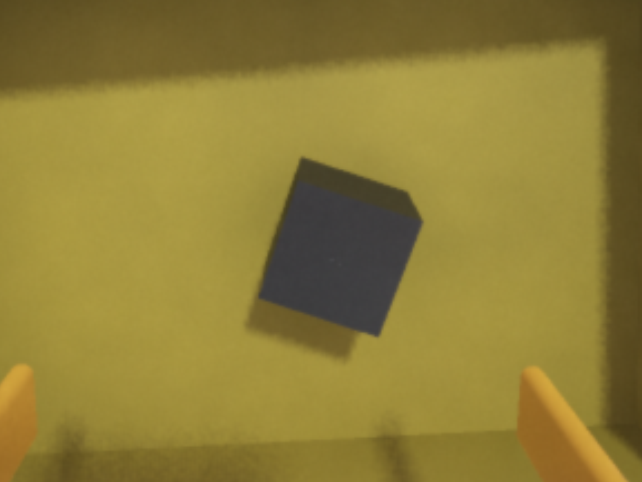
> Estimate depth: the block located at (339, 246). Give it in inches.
about 8.1 in
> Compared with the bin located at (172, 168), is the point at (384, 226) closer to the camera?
yes
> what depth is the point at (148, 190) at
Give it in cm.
about 23.8 cm
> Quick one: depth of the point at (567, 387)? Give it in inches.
about 10.2 in
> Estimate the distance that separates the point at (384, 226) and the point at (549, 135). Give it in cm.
about 6.6 cm
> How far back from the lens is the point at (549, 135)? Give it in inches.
about 9.2 in
